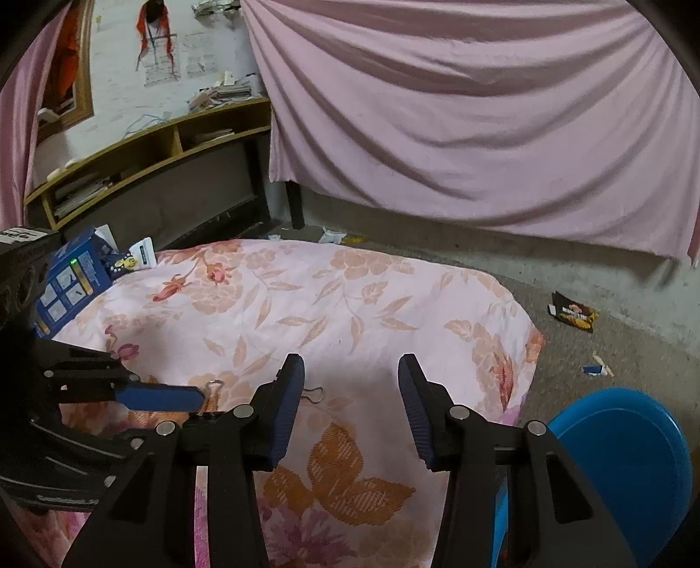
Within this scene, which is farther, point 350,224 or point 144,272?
point 350,224

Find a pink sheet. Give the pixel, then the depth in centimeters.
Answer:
[481, 109], 60.3 centimeters

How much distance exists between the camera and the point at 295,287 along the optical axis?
228 mm

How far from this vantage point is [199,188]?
3.709 ft

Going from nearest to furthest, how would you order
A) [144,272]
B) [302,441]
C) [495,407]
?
[302,441] < [495,407] < [144,272]

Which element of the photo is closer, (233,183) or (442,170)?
(442,170)

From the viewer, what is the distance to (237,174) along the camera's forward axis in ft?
4.227

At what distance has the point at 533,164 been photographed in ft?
1.955

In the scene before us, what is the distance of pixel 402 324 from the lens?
176 millimetres

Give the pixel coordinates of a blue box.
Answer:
(72, 284)

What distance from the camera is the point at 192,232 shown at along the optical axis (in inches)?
45.38

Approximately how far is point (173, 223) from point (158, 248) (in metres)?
0.138

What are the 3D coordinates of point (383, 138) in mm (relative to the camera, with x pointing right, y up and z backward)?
(121, 517, -801)

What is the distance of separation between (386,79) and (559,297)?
3.346 feet

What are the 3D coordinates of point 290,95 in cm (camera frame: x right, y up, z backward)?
(-22.0, 76.4, -82.9)

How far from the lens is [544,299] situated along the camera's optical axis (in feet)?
2.704

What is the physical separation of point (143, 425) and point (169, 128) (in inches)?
36.98

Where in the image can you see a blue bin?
(613, 463)

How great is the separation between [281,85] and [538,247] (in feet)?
3.827

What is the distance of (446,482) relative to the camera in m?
0.095
